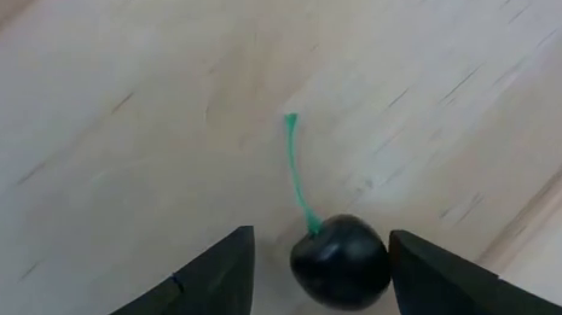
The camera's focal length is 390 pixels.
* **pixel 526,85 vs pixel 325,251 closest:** pixel 325,251
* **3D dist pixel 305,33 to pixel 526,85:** 7 cm
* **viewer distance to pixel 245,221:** 11 cm
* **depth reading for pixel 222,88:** 11 cm
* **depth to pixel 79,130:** 11 cm
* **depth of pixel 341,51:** 12 cm
